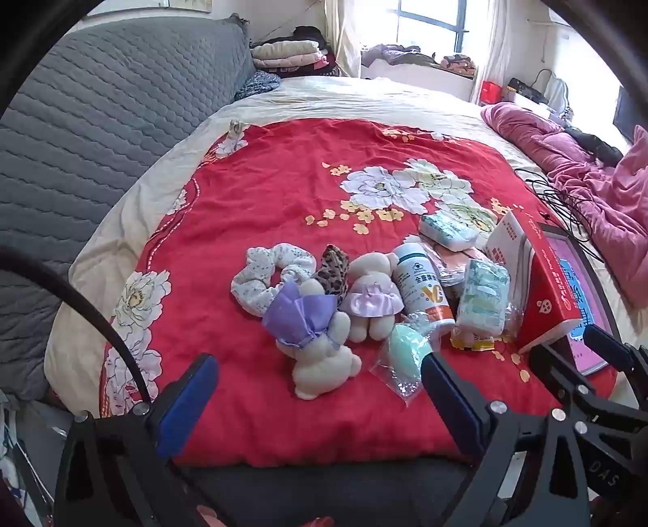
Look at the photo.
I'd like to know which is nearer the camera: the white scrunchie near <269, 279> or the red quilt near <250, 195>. Looking at the white scrunchie near <269, 279> and the red quilt near <250, 195>, the camera sits closer to the white scrunchie.
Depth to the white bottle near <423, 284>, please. The range from the camera to the white bottle near <423, 284> is 24.7cm.
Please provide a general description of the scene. A bed is covered with a red floral cloth, on which lie two small plush toys, scrunchies, a bottle, several packaged items and a red and white box. A grey padded headboard stands to the left, while pink bedding and a bright window are visible in the background. Black and blue gripper parts appear along the lower edge of the image.
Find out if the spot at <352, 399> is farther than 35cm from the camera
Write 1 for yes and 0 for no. 0
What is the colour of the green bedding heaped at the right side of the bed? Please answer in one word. Pink
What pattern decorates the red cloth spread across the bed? The red cloth is decorated with large white flowers and smaller yellow blossoms.
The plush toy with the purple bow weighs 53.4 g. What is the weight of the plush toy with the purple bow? The plush toy with the purple bow weighs 53.4 g.
